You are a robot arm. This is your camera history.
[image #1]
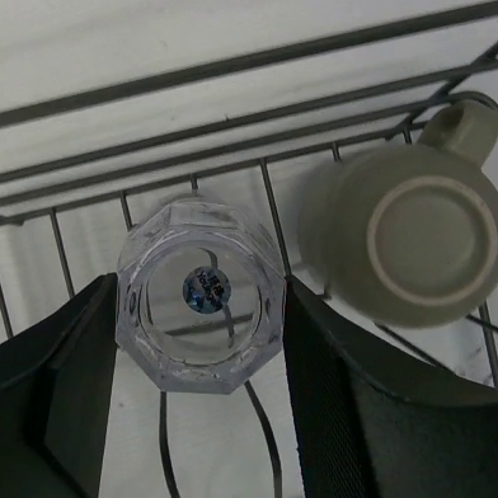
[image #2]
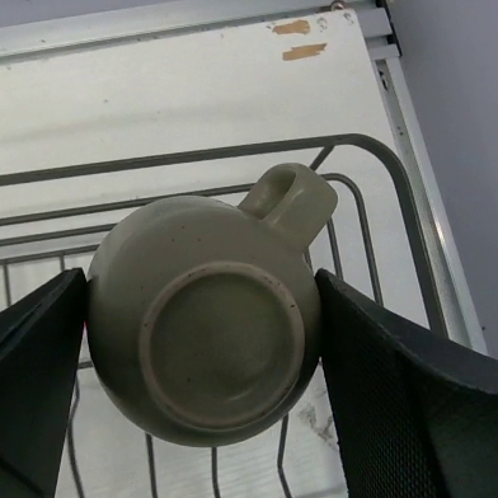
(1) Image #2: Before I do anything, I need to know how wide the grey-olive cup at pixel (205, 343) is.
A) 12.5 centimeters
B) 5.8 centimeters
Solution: B
